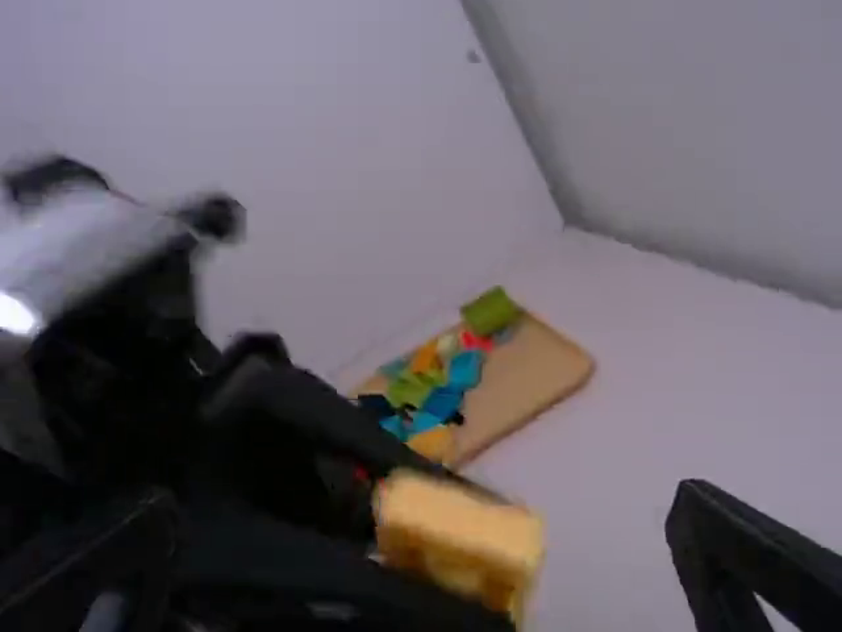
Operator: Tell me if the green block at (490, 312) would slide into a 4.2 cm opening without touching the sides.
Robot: Nope
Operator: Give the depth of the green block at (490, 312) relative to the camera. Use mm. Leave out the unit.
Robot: 653
